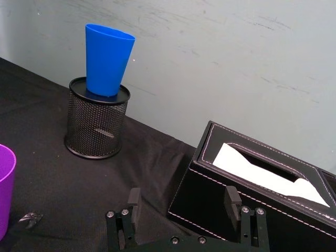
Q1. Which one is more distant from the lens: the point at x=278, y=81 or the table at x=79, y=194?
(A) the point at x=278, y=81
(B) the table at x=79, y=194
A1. A

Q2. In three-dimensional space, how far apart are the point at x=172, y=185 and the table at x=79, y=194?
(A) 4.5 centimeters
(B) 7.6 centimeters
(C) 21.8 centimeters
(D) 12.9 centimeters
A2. D

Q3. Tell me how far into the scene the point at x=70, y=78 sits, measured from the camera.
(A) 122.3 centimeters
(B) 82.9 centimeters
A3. B

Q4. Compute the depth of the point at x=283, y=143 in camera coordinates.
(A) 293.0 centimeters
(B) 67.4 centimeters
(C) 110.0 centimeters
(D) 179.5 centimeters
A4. B

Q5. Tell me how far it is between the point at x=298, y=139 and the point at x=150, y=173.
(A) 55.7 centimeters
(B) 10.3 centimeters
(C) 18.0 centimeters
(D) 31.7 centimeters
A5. A

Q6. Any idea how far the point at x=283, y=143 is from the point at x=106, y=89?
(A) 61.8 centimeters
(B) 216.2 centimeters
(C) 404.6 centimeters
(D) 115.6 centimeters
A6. A

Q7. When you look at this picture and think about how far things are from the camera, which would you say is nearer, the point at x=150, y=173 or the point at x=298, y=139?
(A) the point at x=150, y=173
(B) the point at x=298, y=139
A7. A

